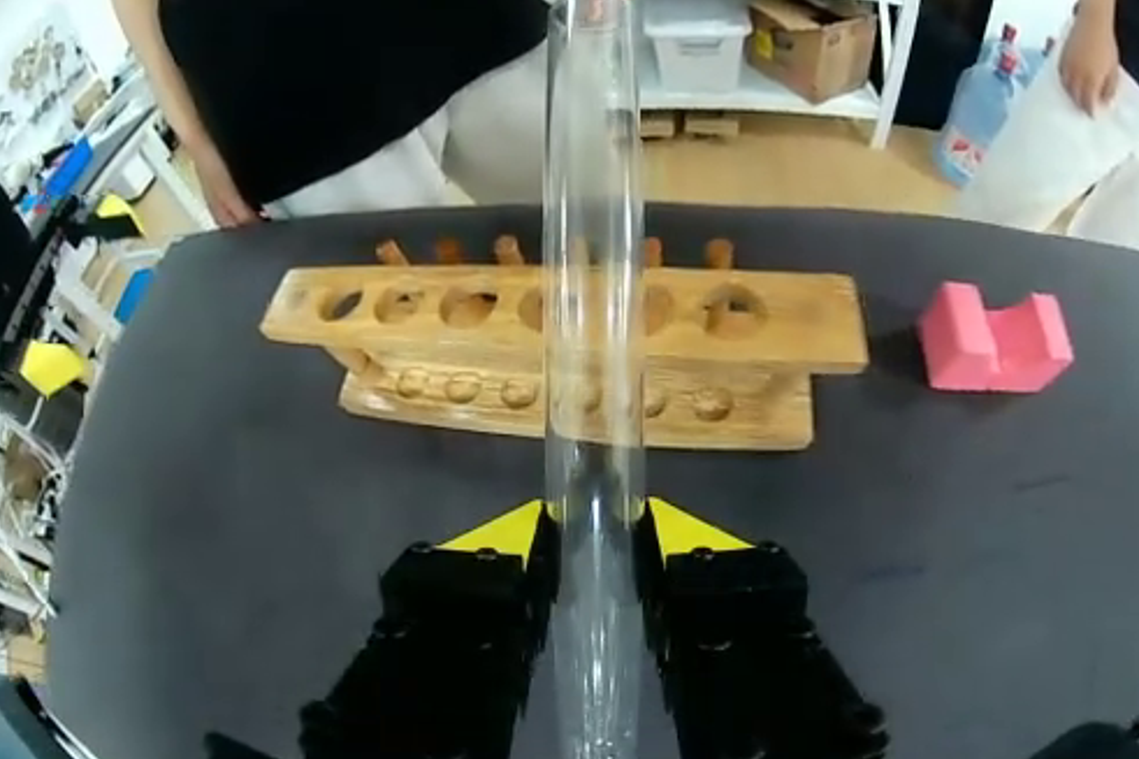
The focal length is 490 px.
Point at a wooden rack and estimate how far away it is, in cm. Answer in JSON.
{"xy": [792, 328], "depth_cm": 14.8}
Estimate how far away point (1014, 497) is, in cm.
17.6
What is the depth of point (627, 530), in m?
0.097
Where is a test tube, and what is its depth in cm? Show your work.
Position in the image: (595, 251)
Endpoints: (546, 387), (641, 387)
Apparent span = 641 - 546 = 95 px
Real span: about 2.0 cm
Distance from the camera = focal length * real span / apparent span = 490 * 2.0 / 95 = 10.3 cm
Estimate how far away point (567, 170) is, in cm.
10.4
